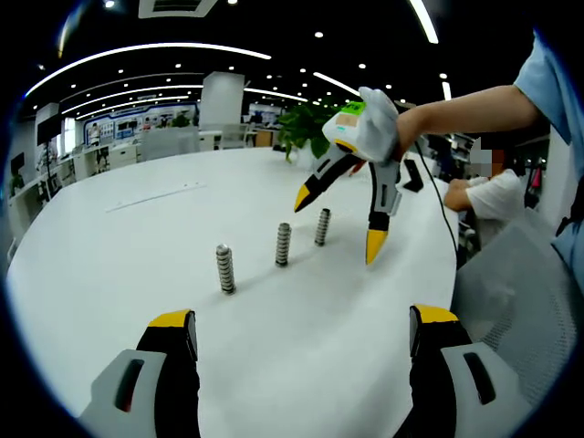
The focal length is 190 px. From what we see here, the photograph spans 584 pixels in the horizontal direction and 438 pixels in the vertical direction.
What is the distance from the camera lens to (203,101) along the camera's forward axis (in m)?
3.954

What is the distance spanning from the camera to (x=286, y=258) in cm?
24.4

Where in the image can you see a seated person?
(494,192)

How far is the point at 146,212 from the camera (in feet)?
1.028

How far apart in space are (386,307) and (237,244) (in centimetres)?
22.0

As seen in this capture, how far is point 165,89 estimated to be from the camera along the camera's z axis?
156.58 inches

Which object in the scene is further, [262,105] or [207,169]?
[262,105]

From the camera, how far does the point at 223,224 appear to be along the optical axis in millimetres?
318

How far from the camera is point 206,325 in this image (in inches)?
5.96

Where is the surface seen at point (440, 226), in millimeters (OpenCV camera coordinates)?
(384, 13, 432)

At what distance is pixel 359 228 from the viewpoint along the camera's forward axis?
364 mm

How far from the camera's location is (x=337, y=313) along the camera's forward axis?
188mm

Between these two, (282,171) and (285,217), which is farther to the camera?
(282,171)

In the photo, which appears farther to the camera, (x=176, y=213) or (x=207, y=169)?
(x=207, y=169)

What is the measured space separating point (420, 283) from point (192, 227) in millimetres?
372

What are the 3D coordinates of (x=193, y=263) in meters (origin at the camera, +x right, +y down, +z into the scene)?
(-0.139, 0.054, 0.223)

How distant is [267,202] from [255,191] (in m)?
0.074

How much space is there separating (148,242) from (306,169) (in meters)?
0.630
